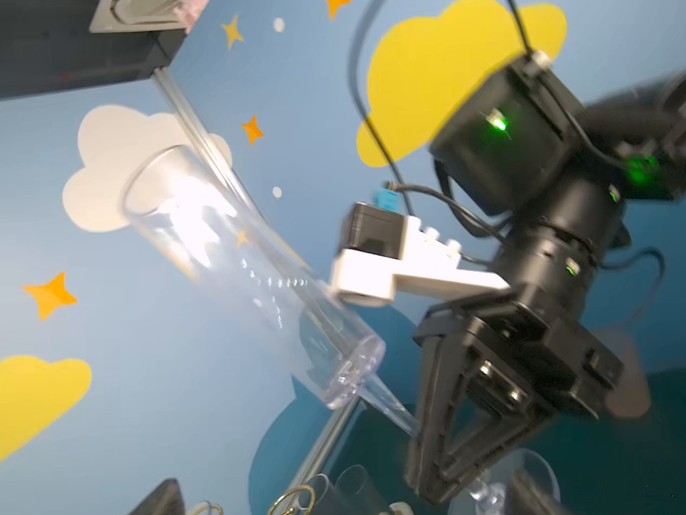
<question>Which is nearest the camera out of pixel (529, 158) and pixel (98, 102)?</question>
<answer>Pixel (529, 158)</answer>
<question>Distance, pixel (98, 102) to pixel (385, 31)? (Unit: cm)</question>
<answer>56.9 centimetres</answer>
<question>Which has the larger distance to the camera, pixel (385, 31) or pixel (544, 319)?</question>
<answer>Pixel (385, 31)</answer>
<question>From where the camera stands, is pixel (34, 153) or pixel (302, 417) closer?</question>
<answer>Pixel (34, 153)</answer>
<question>Distance of pixel (230, 459) from the lens? (Unit: cm)</question>
<answer>70.7 centimetres</answer>
